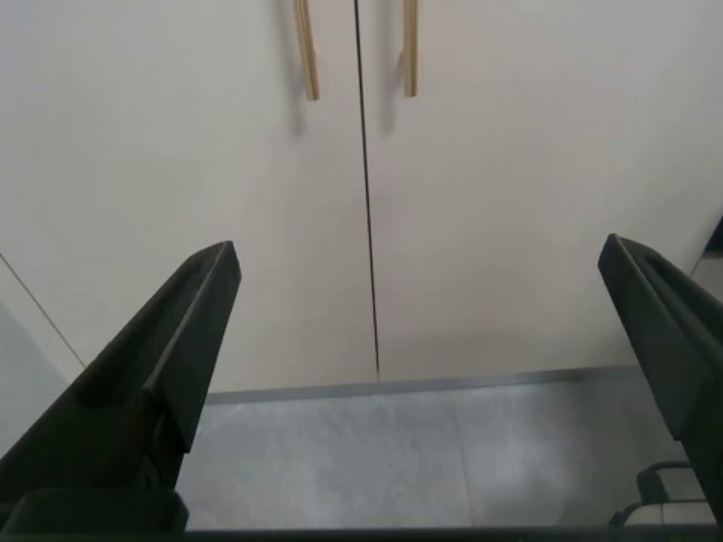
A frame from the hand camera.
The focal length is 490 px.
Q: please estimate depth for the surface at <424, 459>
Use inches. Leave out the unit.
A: 28.0
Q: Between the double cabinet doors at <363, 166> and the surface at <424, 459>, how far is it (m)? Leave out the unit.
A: 0.458
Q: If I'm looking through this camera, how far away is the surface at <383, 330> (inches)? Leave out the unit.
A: 24.5
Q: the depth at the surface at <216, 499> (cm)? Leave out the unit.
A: 68.1
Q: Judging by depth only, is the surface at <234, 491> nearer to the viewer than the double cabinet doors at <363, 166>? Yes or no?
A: No.
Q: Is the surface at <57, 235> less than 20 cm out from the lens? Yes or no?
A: No.
